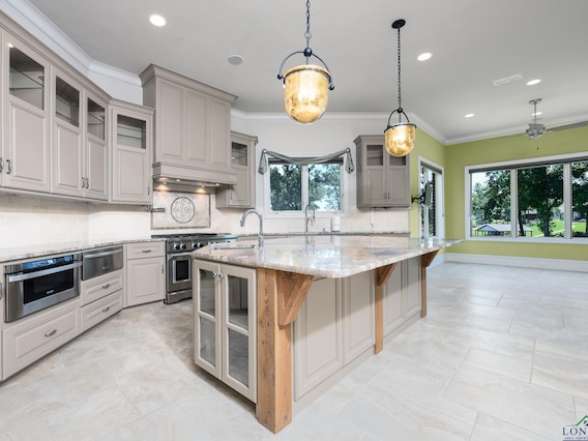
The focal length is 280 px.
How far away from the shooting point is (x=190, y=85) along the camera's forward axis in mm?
3687

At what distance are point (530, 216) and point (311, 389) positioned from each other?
6775 millimetres

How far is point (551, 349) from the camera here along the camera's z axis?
2243 millimetres

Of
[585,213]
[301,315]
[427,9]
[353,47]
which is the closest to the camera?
[301,315]

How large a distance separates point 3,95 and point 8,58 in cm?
29

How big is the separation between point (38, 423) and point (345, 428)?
5.31 feet

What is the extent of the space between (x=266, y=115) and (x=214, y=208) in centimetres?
192

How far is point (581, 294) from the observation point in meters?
3.79

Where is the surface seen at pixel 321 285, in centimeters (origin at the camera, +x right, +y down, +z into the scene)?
(16, 39, 166)

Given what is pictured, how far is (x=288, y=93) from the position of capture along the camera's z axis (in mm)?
1723

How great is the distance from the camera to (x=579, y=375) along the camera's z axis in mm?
1871

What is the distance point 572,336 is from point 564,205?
453cm

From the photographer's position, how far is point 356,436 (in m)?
1.36

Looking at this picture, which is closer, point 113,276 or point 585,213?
point 113,276

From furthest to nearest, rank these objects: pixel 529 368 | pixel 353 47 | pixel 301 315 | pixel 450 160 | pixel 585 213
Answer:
pixel 450 160 > pixel 585 213 > pixel 353 47 > pixel 529 368 > pixel 301 315

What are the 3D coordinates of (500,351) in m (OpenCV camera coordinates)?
(1.68, 1.06, 2.22)

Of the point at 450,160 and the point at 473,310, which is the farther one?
the point at 450,160

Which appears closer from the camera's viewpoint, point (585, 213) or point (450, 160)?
point (585, 213)

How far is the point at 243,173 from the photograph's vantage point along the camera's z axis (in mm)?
4533

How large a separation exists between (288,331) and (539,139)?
709cm

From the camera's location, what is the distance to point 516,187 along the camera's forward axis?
6.08 metres

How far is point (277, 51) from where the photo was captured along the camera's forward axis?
125 inches

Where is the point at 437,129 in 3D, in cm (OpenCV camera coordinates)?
(314, -199, 601)
